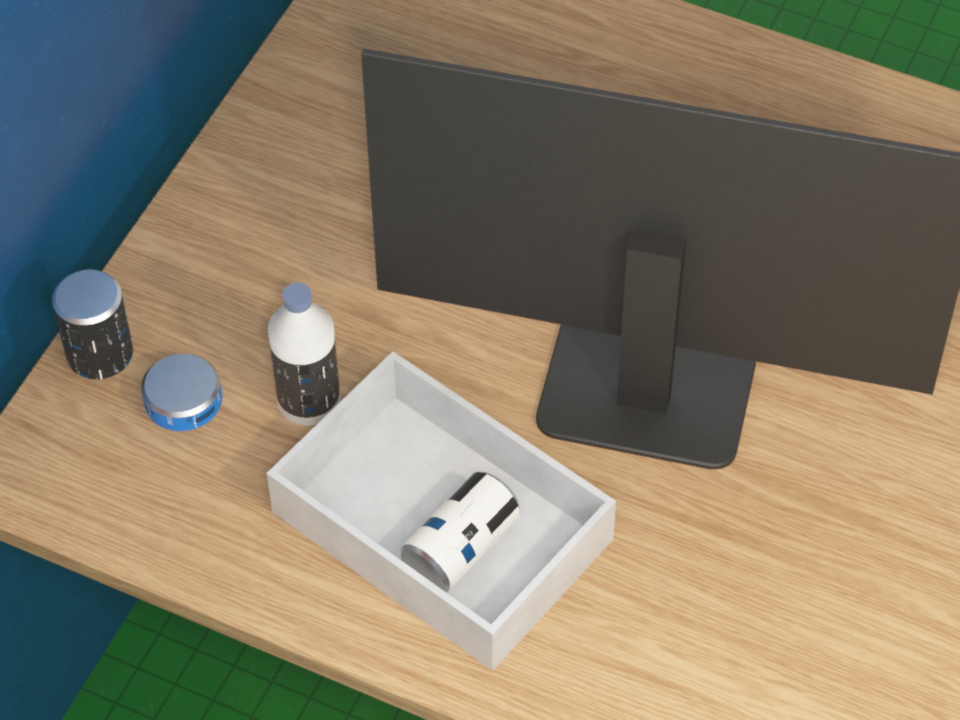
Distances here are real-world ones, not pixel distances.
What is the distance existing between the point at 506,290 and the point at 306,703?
0.940 metres

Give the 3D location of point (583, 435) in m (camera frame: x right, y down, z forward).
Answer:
(0.111, 0.081, 2.598)

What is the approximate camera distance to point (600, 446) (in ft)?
8.516

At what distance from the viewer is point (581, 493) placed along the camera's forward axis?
8.185 ft

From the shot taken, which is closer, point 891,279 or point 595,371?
point 891,279

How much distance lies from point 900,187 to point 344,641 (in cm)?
72.2

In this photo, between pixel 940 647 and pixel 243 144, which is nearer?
pixel 940 647

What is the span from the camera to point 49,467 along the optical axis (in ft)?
8.501

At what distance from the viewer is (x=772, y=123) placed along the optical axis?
2.249m

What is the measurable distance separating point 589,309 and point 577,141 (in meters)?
0.264

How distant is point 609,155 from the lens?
7.666 feet

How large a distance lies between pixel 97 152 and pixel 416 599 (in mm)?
677

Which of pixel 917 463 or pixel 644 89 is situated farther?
pixel 644 89

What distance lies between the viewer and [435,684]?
7.989 feet

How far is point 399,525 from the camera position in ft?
8.339

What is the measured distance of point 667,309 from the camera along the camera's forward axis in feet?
8.089

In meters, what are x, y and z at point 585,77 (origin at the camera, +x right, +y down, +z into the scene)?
(0.127, -0.340, 2.914)

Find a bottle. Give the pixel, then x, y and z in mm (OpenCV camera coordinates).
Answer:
(303,357), at (-184, -3, 2519)
